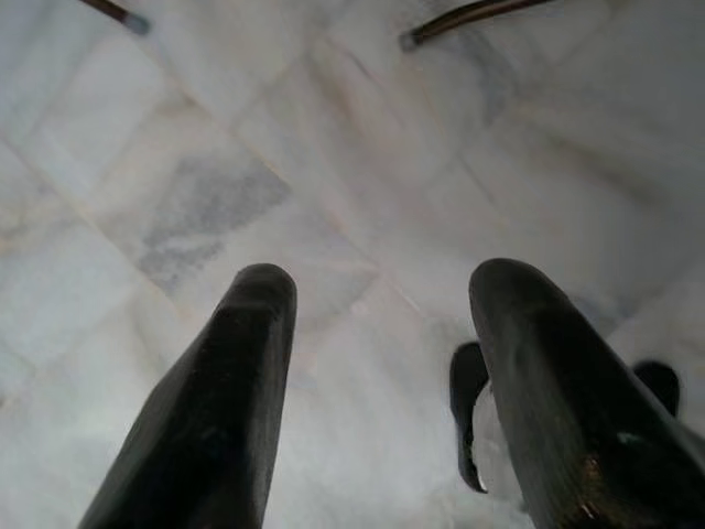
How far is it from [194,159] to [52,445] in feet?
1.588

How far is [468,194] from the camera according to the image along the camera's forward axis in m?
0.640

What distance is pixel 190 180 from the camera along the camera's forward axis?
69.0 centimetres

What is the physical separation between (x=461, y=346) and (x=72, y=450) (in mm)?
598

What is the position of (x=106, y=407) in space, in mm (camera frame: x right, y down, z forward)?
(-368, 216, 686)

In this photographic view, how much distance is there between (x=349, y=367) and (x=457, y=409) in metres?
0.156

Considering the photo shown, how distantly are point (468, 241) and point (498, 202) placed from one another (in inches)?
2.73

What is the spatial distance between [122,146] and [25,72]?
232mm

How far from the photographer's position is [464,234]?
63.6 cm

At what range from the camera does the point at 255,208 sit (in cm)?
67.5

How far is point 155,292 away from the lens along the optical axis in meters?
0.687

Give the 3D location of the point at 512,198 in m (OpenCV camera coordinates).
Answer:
(0.223, -0.089, 0.634)

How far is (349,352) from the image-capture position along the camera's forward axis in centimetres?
64.5

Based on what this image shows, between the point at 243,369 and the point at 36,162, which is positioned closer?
the point at 243,369

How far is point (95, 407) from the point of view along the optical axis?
2.259ft

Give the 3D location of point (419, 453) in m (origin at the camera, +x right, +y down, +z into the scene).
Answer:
(0.092, 0.260, 0.623)

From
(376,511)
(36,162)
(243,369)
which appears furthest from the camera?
(36,162)

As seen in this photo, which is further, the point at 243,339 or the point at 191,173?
the point at 191,173

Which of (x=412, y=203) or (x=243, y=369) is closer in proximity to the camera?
(x=243, y=369)

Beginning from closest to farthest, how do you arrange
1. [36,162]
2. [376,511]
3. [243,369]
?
[243,369]
[376,511]
[36,162]

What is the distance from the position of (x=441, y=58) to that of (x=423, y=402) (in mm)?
489

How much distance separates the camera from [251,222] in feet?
2.211

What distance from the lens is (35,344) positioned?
2.319 feet
